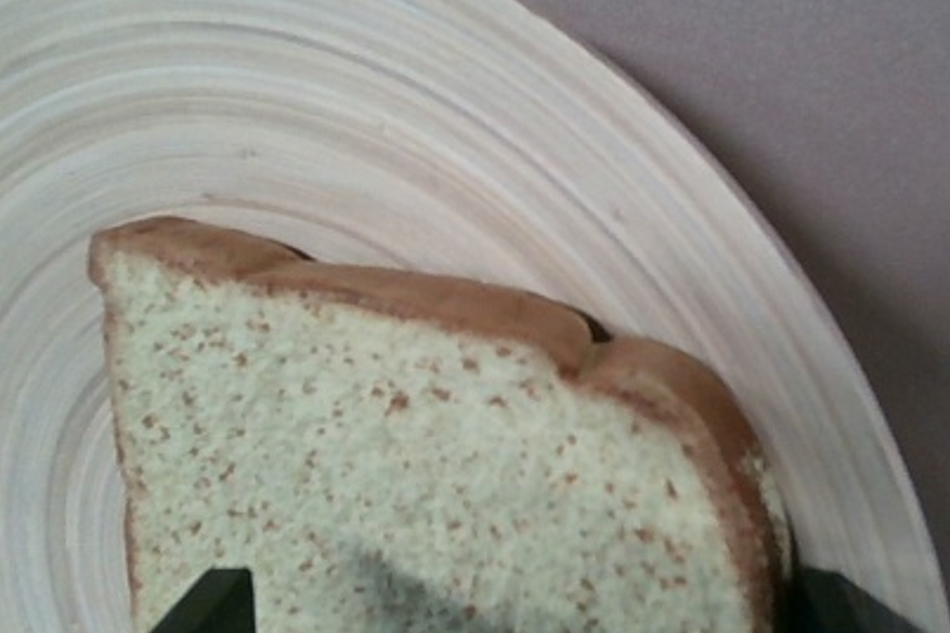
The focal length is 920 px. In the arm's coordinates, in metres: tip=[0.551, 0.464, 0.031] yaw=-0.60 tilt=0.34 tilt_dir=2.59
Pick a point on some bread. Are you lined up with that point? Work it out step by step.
Bread: pixel (445, 492)
Where the gripper would land: (532, 594)
Error right in the picture ~ -0.012 m
Error up in the picture ~ 0.021 m
Picture right, in the arm's axes = (cos(yaw), sin(yaw)) = (cos(-0.60), sin(-0.60)) = (0.825, -0.565)
Picture up, in the arm's axes = (-sin(yaw), cos(yaw)) = (0.565, 0.825)
Move = error right * picture right + error up * picture up = -0.012 * (0.825, -0.565) + 0.021 * (0.565, 0.825) = (0.002, 0.024) m
New position = tip + move = (0.551, 0.464) + (0.002, 0.024) = (0.553, 0.488) m
Distance to move = sqrt(0.002**2 + 0.024**2) = 0.024 m
Lined up (within 0.02 m)? 0.024 >= 0.02, so no
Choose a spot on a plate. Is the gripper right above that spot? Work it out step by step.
Plate: pixel (303, 93)
Where the gripper would land: (532, 594)
Error right in the picture ~ -0.042 m
Error up in the picture ~ 0.090 m
Picture right, in the arm's axes = (cos(yaw), sin(yaw)) = (cos(-0.60), sin(-0.60)) = (0.825, -0.565)
Picture up, in the arm's axes = (-sin(yaw), cos(yaw)) = (0.565, 0.825)
Move = error right * picture right + error up * picture up = -0.042 * (0.825, -0.565) + 0.090 * (0.565, 0.825) = (0.016, 0.098) m
New position = tip + move = (0.551, 0.464) + (0.016, 0.098) = (0.567, 0.562) m
Distance to move = sqrt(0.016**2 + 0.098**2) = 0.099 m
Lined up (within 0.02 m)? 0.099 >= 0.02, so no
